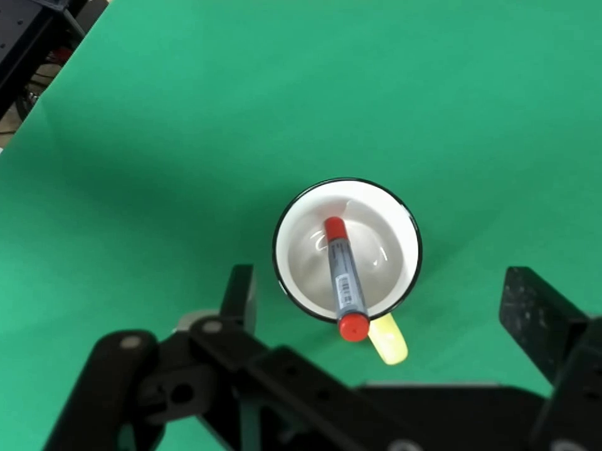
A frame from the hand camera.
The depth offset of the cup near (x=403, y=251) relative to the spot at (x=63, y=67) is -5.2 in.
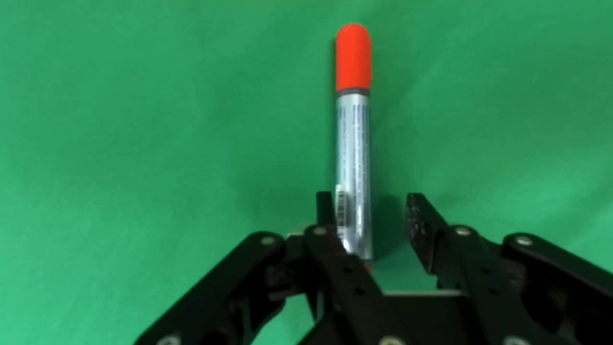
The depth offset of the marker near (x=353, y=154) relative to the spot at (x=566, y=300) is 2.8 in.
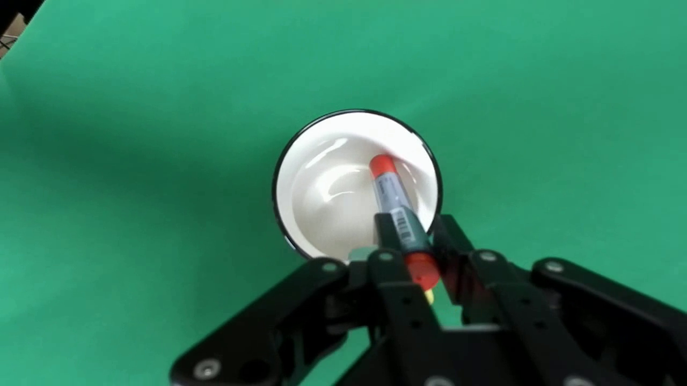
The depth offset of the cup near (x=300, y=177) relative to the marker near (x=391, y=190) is 1.5 in.
